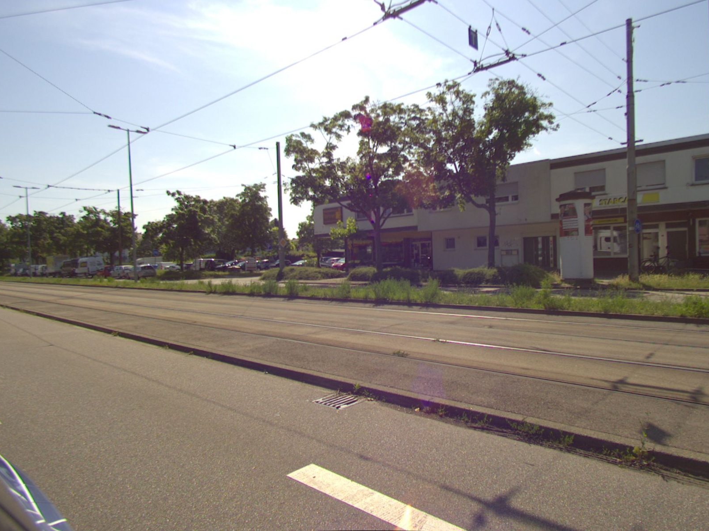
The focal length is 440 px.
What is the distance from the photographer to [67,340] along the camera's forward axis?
9856 mm

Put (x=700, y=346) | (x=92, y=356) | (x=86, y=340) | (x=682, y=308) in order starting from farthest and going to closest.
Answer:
(x=86, y=340) > (x=682, y=308) > (x=92, y=356) > (x=700, y=346)

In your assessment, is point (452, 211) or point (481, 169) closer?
point (481, 169)

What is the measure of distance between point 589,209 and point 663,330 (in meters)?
13.1

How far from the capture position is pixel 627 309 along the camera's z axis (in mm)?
9287

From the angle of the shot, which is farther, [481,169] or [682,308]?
[481,169]

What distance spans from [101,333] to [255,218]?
3949 cm

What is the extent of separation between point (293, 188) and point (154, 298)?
386 inches

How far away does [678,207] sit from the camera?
22.4 m

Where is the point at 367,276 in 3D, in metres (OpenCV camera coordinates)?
(0.82, 0.67, 27.35)

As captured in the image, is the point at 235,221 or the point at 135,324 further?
the point at 235,221

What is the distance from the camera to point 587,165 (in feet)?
83.2

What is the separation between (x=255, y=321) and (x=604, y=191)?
22.3 meters

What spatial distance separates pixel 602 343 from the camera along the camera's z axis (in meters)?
6.88

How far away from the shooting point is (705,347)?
6401 millimetres

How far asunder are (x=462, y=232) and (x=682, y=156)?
14.5 m

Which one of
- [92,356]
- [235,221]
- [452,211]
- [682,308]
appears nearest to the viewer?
[92,356]

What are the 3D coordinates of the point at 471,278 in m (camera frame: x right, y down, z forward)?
(5.98, 0.64, 22.31)

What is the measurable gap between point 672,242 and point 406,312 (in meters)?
21.7

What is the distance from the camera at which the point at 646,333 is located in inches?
299

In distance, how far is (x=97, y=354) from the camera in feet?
26.7

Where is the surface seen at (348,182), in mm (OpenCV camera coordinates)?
(-374, -4928, 26893)

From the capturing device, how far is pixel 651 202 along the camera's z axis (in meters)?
23.2
